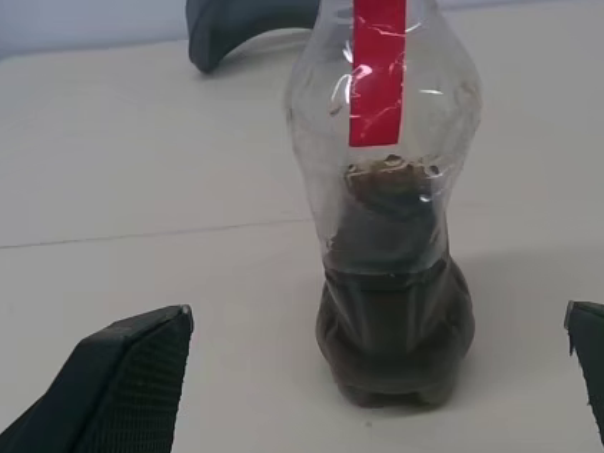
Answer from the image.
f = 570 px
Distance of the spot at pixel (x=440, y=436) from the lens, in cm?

17.8

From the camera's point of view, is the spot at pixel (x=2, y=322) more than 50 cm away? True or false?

false

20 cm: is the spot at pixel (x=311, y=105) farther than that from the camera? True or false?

false

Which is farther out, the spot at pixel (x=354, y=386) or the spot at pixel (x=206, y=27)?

spot at pixel (x=206, y=27)

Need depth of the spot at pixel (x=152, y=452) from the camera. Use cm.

7.9

